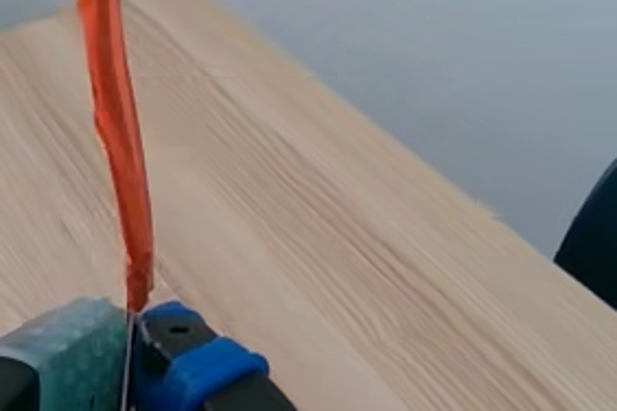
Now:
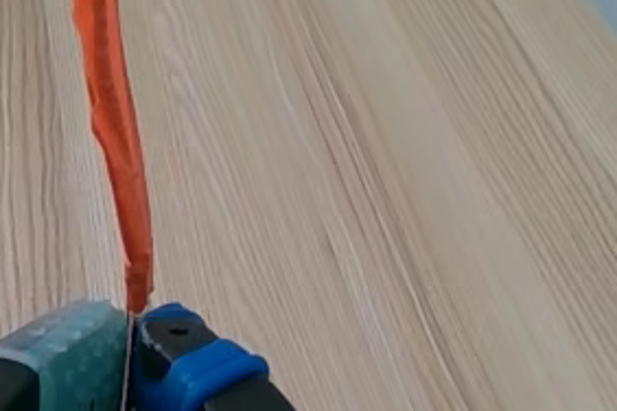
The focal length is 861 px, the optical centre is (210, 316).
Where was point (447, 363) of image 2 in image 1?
[171, 286]
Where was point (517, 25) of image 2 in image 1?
[195, 51]
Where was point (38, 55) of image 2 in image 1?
out of view
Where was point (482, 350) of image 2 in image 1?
[196, 270]
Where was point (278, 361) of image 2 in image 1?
[40, 318]
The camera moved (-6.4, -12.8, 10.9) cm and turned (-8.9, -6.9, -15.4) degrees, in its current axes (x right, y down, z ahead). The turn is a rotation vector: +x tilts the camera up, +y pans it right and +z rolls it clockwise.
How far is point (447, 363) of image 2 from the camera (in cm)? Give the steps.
Match in image 1: (171, 286)
Lens distortion: small
Without the rotation = (171, 286) rotated by (8.9, 6.9, 15.4) degrees = (302, 156)
Shift in y = 156 − 363 = -207 px
Pixels from centre = 156 − 316 = -160 px
Depth = (focal length × move down − pixels from centre × move ahead) ÷ shift = (861 × (-12.8) − (-160) × 10.9) ÷ (-207) = (-11020.8 − (-1744)) ÷ (-207) = -9276.8 ÷ (-207) = 44.8 cm
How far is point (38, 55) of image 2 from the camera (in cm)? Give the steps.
Match in image 1: out of view, so can't triangulate
Estimated depth ≈ 59.1 cm
